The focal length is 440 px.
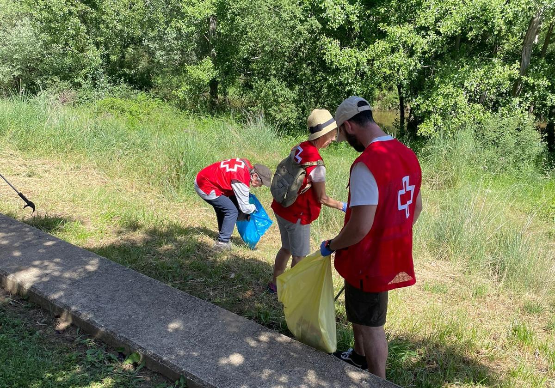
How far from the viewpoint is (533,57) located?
1251 centimetres

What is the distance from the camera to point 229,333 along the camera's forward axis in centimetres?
284

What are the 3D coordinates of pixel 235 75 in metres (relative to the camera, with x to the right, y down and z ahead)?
(-1.51, -4.25, 15.82)

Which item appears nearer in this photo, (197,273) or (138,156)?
(197,273)

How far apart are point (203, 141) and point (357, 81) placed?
647 cm

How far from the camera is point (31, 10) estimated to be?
50.4 ft

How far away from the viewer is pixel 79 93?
55.0ft

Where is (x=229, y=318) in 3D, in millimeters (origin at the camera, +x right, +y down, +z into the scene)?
(-332, 854, 3025)

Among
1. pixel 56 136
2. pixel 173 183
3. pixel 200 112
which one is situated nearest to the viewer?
pixel 173 183

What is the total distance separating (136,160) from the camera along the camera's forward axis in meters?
7.08

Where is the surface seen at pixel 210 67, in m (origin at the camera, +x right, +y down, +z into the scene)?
(-2.35, -4.45, 15.46)

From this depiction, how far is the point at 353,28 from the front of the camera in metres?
13.5

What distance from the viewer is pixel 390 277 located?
2.29 meters

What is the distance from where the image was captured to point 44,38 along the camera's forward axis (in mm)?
15977

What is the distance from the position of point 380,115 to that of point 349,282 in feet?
63.1

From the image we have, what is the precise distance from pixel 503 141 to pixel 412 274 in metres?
9.09

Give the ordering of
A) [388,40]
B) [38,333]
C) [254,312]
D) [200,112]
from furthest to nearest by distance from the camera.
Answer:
1. [200,112]
2. [388,40]
3. [254,312]
4. [38,333]

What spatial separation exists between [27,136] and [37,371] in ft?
20.9

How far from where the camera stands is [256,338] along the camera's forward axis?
2.81 meters

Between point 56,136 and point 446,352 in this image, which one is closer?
point 446,352

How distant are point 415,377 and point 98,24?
1818cm

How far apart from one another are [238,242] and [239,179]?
1.05 m
